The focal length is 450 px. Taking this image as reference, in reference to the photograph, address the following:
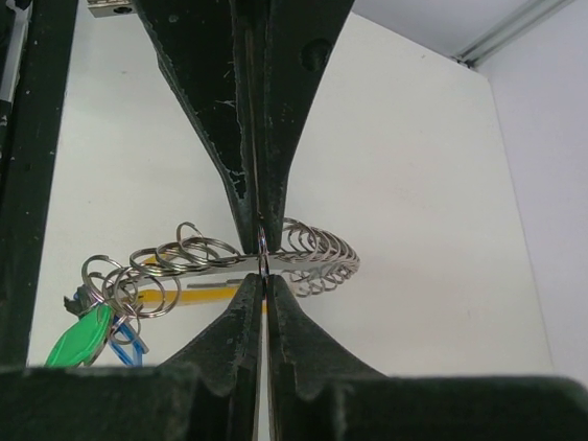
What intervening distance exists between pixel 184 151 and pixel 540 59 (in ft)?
2.142

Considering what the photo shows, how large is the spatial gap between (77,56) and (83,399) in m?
0.470

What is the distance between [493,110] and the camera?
32.89 inches

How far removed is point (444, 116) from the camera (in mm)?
741

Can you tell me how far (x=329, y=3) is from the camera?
0.100 metres

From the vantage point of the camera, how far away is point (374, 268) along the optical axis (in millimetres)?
548

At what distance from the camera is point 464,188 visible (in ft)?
2.315

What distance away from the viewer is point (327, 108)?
59.4 centimetres

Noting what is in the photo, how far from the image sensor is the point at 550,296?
70.7 centimetres

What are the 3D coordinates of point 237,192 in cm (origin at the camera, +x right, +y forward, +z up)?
(-1.8, 14.0, 0.9)

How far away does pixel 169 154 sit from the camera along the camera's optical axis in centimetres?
44.4

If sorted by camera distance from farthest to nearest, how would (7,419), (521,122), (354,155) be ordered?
(521,122), (354,155), (7,419)

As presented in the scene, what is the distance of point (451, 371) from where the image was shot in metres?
0.563

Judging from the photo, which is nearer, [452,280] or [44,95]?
[44,95]

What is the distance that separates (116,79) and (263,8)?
389 millimetres

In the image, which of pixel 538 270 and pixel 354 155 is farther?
pixel 538 270

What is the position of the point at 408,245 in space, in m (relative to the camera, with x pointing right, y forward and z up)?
(0.148, 0.595, -0.032)

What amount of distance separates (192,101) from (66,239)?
0.306m

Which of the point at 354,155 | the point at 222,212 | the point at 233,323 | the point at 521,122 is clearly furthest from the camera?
the point at 521,122

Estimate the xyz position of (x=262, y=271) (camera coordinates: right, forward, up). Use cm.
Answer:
(-1.2, 16.0, -1.8)

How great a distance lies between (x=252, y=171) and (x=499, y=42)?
2.843ft

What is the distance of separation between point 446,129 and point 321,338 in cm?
70.2
